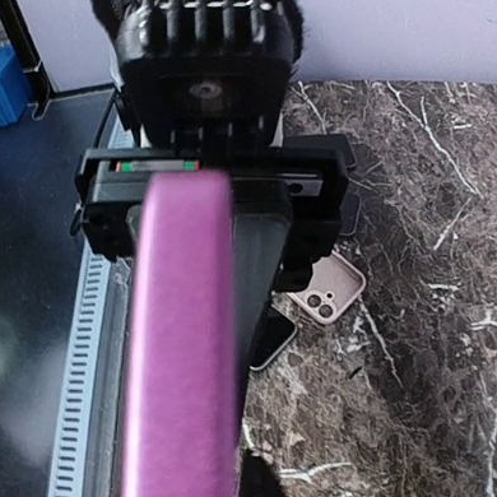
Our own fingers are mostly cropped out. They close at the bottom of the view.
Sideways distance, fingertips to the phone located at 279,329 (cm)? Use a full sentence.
The lateral move that lines the hand up with the phone located at 279,329 is 8.3 cm to the right.
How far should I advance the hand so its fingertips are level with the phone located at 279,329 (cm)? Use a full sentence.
Ignoring sideways offset, the phone located at 279,329 is ahead of the fingertips along the gripper's axis by 32.1 cm.
